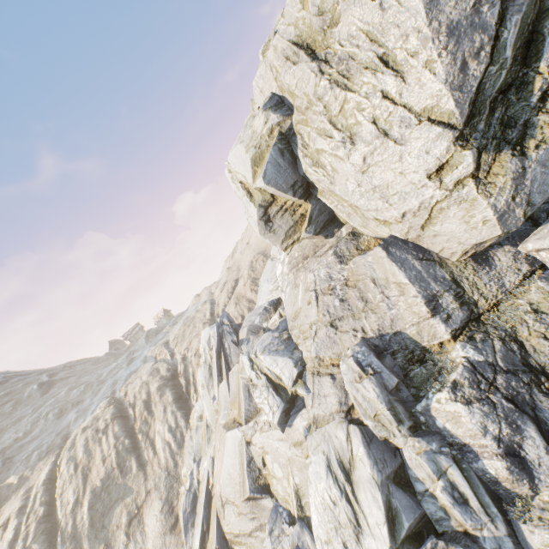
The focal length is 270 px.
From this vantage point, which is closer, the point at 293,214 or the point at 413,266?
the point at 413,266

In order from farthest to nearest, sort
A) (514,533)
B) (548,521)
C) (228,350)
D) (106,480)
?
(106,480)
(228,350)
(514,533)
(548,521)

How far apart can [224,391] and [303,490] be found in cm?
958

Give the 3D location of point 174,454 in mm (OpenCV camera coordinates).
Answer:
(-9733, 17503, 26734)

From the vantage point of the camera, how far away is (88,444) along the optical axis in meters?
33.4

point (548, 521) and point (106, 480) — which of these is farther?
point (106, 480)

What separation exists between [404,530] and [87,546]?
28347 millimetres

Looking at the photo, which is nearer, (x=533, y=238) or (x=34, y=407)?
(x=533, y=238)

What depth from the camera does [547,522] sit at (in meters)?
8.10

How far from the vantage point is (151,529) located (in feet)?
72.9

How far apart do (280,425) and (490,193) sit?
1551 cm

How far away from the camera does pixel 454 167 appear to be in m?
9.98

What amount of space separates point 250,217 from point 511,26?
52.0ft

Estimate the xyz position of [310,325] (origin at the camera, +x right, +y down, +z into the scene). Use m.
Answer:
(2.15, 3.08, 16.55)

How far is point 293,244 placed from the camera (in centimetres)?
2036

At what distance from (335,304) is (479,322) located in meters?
6.59

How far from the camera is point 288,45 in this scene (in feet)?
44.5

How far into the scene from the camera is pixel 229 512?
716 inches

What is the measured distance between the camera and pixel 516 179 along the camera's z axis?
952cm

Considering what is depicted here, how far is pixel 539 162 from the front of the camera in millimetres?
9297

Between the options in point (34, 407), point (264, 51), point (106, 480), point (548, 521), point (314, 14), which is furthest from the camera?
point (34, 407)

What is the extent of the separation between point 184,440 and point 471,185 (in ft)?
101

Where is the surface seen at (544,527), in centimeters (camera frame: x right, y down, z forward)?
(794, 743, 808)
